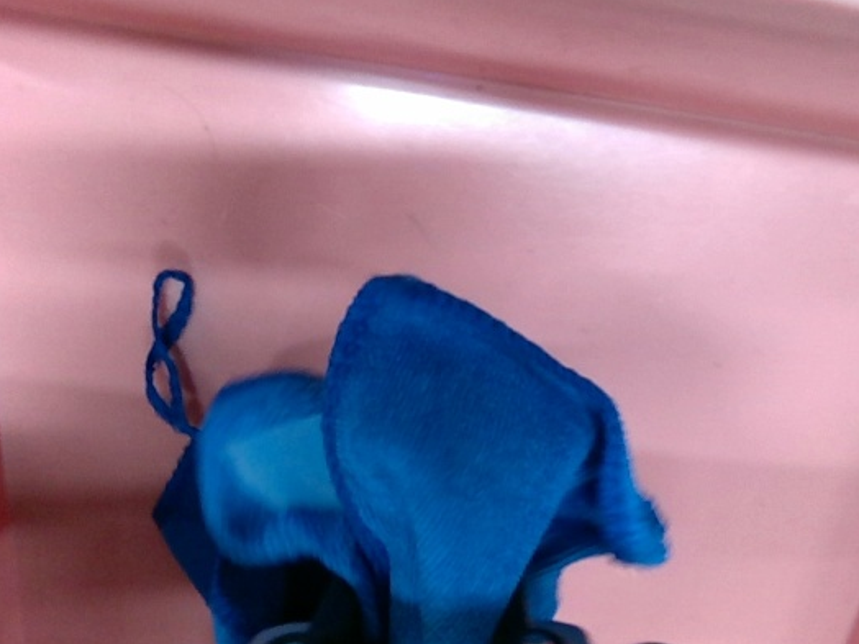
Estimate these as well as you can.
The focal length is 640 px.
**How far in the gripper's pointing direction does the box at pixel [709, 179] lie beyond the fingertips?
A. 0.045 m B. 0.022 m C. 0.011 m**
B. 0.022 m

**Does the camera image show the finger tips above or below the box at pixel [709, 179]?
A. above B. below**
B. below

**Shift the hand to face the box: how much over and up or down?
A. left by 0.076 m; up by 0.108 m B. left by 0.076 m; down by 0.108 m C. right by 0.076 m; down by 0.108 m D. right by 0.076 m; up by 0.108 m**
D. right by 0.076 m; up by 0.108 m

